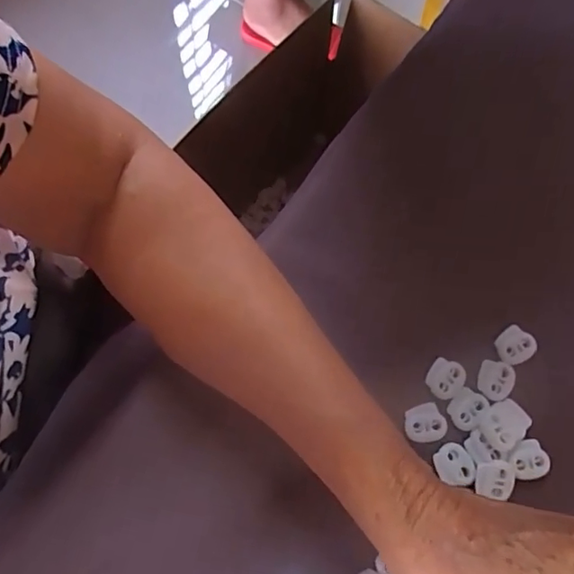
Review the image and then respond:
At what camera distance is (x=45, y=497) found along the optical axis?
29.5cm

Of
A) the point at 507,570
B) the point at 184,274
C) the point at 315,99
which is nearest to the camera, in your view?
the point at 507,570

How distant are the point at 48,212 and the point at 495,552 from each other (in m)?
0.245

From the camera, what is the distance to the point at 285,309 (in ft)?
0.852

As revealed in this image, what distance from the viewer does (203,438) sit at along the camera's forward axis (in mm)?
293

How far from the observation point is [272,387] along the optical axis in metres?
0.243

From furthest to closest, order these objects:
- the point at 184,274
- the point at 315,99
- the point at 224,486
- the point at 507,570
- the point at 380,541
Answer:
the point at 315,99 > the point at 224,486 > the point at 184,274 > the point at 380,541 > the point at 507,570

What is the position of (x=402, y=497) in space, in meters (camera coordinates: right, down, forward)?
(0.046, 0.084, 0.213)

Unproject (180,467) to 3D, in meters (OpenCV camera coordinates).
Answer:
(-0.057, 0.097, 0.289)

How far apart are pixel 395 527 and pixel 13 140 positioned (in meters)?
0.218

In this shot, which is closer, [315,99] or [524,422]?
[524,422]

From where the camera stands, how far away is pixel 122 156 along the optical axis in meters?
0.270

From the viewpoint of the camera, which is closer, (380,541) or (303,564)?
(380,541)

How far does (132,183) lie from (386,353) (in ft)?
0.631

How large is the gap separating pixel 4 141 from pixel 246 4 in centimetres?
81.1

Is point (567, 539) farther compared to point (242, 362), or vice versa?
point (242, 362)

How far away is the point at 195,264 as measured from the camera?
0.251 meters

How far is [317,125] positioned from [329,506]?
48.9 cm

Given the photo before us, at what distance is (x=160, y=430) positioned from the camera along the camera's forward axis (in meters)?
0.295

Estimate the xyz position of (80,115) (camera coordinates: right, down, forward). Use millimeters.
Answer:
(-99, -82, 257)

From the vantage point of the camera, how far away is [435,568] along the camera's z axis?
0.654 ft

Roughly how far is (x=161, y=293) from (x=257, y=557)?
14.2 centimetres

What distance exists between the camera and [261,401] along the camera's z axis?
0.253 meters
